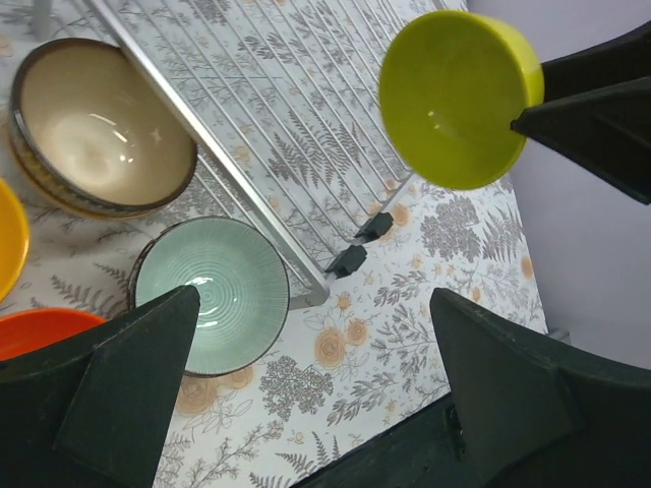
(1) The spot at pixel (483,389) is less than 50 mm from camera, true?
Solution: no
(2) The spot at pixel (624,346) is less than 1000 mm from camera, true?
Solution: yes
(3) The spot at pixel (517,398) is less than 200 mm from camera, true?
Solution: yes
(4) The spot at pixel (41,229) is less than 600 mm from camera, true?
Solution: yes
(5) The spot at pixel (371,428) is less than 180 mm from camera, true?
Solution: no
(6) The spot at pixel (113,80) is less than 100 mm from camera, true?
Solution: no
